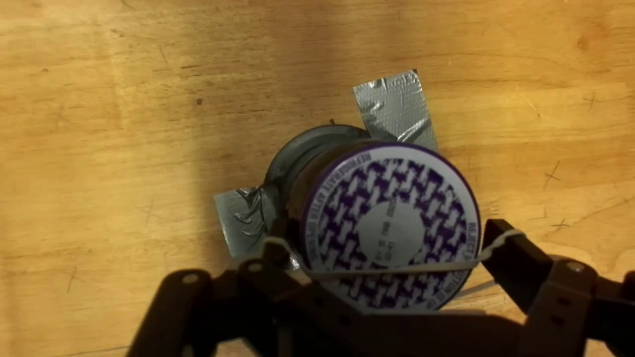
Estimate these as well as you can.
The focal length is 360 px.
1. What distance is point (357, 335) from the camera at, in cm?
8 cm
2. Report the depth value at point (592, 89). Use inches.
11 in
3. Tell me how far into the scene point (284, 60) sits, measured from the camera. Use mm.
252 mm
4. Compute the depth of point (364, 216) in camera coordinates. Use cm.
12 cm
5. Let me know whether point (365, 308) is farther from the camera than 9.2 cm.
Yep
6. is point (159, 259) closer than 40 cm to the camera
Yep
